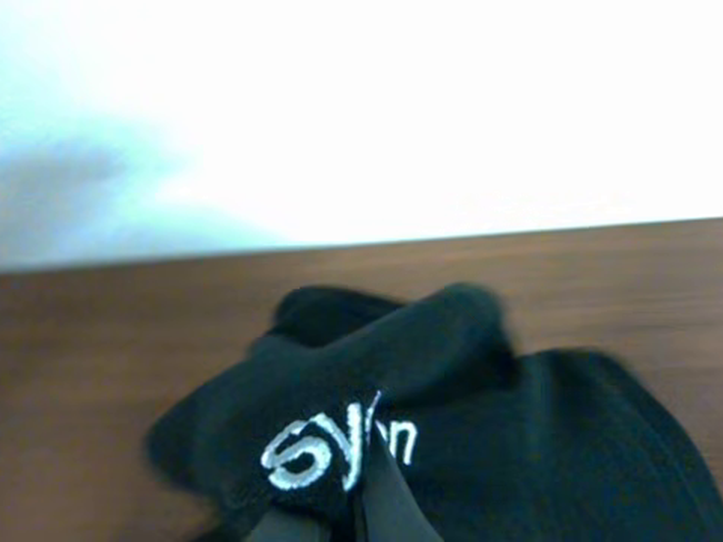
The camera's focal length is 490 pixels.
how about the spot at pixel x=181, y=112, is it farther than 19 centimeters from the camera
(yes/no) yes
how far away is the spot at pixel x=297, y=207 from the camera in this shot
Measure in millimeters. roughly 442 millimeters
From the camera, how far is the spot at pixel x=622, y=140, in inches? roughly 15.5 inches
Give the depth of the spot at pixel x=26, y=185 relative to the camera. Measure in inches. roughly 15.9 inches
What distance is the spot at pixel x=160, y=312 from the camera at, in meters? roughly 0.461 meters
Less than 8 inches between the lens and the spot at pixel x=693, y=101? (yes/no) no
